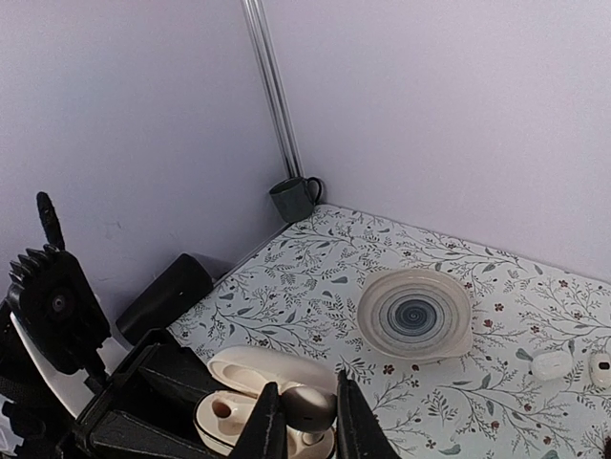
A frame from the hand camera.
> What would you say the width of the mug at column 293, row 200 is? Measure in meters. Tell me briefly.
The mug at column 293, row 200: about 0.127m.
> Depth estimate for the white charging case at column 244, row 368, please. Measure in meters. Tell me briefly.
The camera is 0.109m from the white charging case at column 244, row 368.
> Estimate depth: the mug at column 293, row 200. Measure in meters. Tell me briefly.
The mug at column 293, row 200 sits about 0.781m away.
